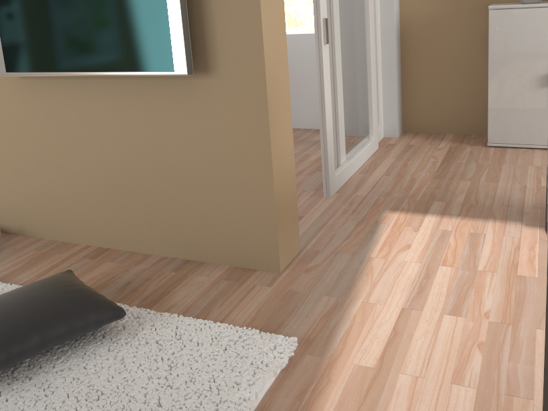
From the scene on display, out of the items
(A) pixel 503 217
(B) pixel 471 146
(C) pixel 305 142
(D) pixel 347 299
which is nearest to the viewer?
(D) pixel 347 299

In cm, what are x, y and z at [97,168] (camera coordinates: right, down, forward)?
(-93, -20, 313)

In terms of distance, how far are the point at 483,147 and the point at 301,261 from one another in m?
2.31

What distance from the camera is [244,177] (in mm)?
2763

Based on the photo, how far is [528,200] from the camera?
3473 mm

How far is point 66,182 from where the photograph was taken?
3.26m

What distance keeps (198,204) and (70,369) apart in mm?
970

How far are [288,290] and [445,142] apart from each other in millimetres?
2628

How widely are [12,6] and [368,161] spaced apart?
8.69ft

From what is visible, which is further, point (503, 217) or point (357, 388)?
point (503, 217)

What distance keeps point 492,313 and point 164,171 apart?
1.63m

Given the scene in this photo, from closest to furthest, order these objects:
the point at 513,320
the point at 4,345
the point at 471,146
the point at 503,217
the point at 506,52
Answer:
the point at 4,345, the point at 513,320, the point at 503,217, the point at 506,52, the point at 471,146

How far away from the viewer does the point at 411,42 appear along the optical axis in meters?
4.86

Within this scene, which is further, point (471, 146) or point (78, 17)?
point (471, 146)

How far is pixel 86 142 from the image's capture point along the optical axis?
310 cm

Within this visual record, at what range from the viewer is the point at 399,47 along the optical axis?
4893 millimetres

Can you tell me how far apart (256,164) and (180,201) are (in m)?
0.49

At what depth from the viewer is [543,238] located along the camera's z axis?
2.98 m

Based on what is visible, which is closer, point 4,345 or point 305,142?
point 4,345

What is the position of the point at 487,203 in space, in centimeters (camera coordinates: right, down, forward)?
(127, -1, 347)

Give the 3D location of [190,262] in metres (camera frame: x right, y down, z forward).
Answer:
(-0.42, 0.28, 3.05)

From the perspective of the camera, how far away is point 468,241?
302cm

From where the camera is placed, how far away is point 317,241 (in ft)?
10.4
